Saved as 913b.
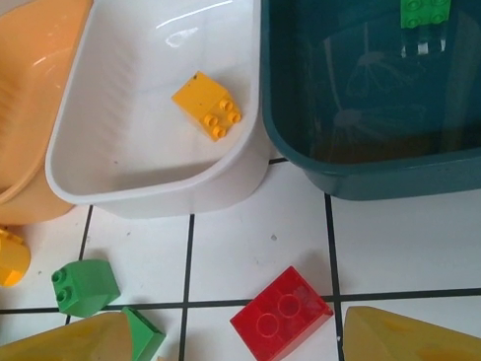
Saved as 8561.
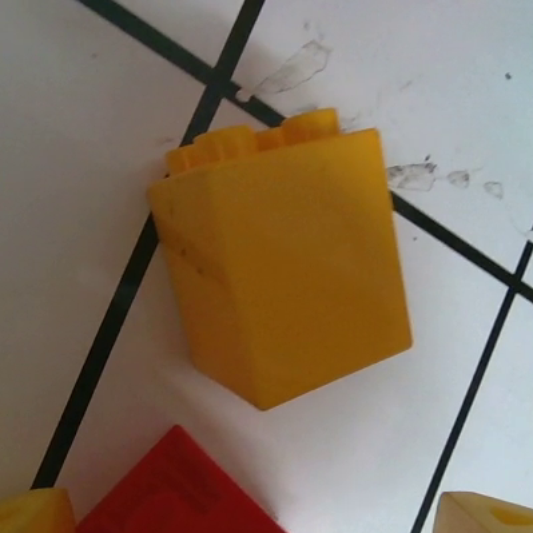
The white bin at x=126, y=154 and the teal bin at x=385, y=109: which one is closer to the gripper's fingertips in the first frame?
The teal bin
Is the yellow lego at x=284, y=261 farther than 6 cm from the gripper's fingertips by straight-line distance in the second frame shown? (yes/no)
No
